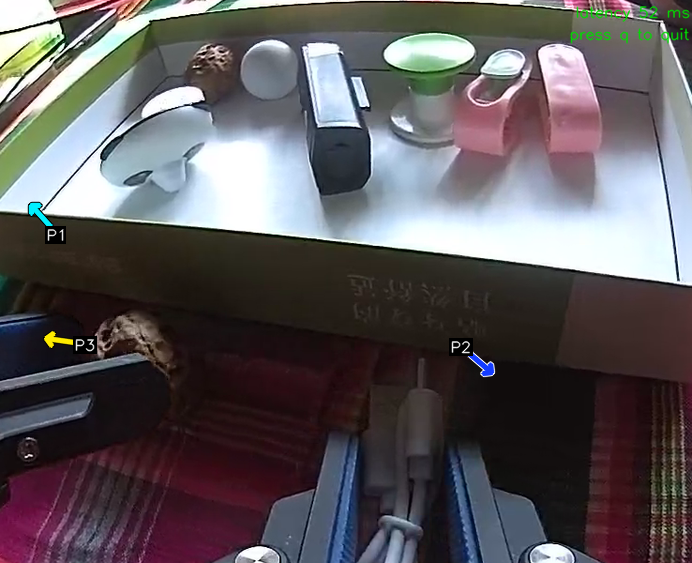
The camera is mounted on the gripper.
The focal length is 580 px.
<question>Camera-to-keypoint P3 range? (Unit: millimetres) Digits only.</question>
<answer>150</answer>
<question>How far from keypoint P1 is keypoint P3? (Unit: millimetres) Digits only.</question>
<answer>89</answer>
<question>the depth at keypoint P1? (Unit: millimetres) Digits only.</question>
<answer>211</answer>
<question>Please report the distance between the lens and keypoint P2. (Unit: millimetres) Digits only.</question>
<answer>142</answer>
